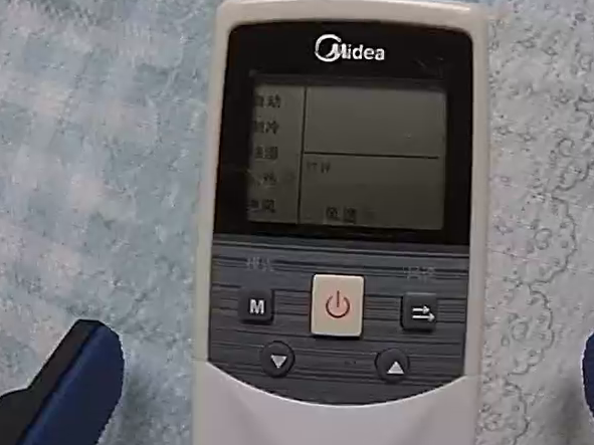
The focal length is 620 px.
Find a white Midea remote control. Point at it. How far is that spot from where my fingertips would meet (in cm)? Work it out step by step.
Where the fingertips would meet: at (354, 330), depth ≈ 12.9 cm
White Midea remote control: at (339, 330), depth ≈ 11.1 cm
Forward = object depth - fingertip depth = 11.1 - 12.9 = -1.8 cm
Right of the fingertips ≈ -0.3 cm
Down from the fingertips ≈ -0.5 cm
Straight-line distance = sqrt(forward^2 + right^2 + down^2) = sqrt((-1.8)^2 + (-0.3)^2 + (-0.5)^2) = 1.9 cm
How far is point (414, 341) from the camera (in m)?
0.111
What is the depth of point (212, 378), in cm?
11.2
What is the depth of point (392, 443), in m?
0.109
